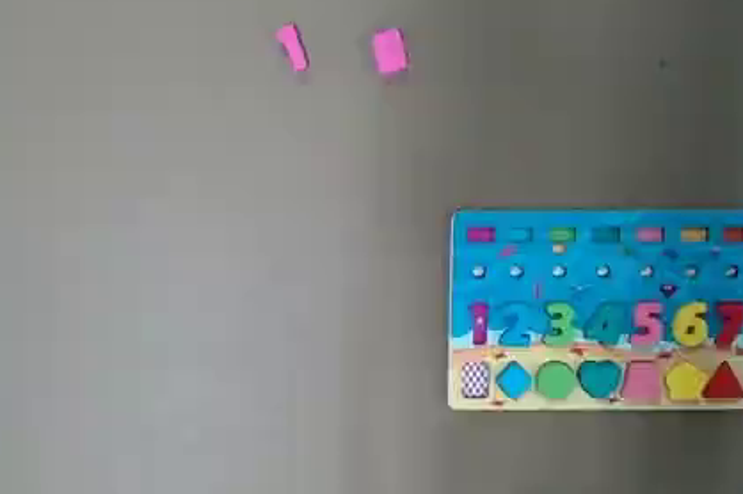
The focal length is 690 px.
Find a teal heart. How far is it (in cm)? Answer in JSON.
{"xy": [601, 377], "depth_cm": 61.2}
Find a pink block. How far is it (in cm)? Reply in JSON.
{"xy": [388, 43], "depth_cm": 57.0}
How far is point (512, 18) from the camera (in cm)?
57.4
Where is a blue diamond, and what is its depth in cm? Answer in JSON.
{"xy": [514, 381], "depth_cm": 61.5}
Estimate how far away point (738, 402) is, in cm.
61.3
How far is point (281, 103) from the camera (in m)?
0.588
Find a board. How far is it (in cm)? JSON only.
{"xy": [582, 310], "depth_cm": 60.5}
